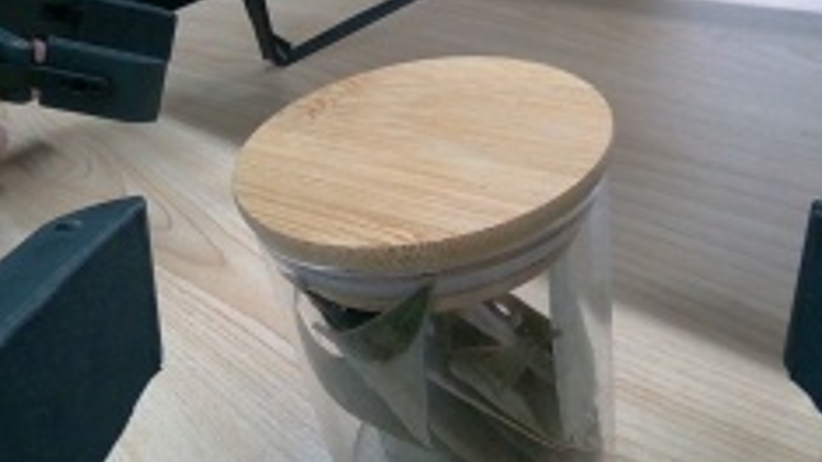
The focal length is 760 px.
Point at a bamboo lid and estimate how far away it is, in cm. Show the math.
Position in the image: (424, 166)
Endpoints: (235, 188), (607, 146)
Span in the image = √((607 − 235)² + (188 − 146)²) = 374 px
True span ≈ 6.3 cm
Depth = focal length × true span ÷ span in the image = 760 × 6.3 ÷ 374 = 12.8 cm
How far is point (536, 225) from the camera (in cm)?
11.3
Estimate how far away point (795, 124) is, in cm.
27.6
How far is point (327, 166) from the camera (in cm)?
13.4
